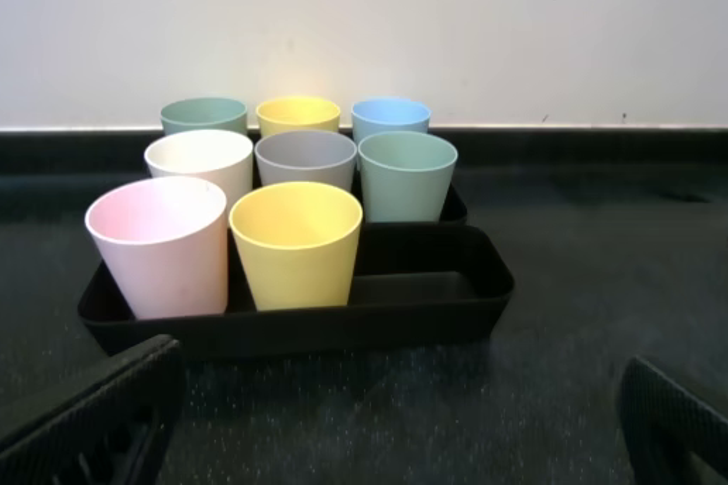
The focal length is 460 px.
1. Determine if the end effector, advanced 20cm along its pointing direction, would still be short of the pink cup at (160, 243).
No.
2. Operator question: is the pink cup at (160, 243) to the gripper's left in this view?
Yes.
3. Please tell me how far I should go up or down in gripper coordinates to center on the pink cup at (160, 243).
3.5cm down.
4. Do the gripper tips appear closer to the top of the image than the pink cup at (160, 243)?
No.
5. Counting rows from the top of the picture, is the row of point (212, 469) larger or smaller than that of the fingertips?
Larger.
